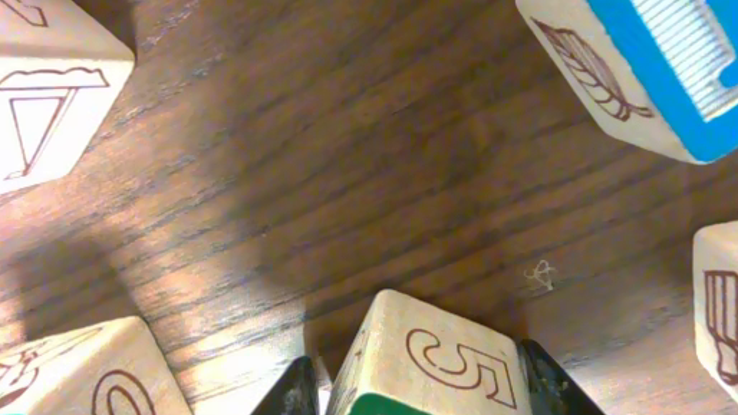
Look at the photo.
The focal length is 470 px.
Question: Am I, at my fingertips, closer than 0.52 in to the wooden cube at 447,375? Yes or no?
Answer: No.

